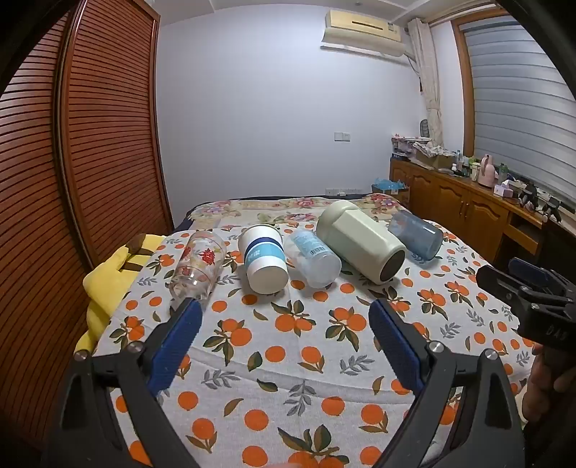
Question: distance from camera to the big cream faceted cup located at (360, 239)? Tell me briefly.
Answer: Roughly 29.6 centimetres from the viewpoint.

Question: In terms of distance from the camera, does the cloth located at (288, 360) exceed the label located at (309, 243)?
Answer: No

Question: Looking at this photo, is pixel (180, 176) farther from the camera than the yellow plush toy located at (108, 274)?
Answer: Yes

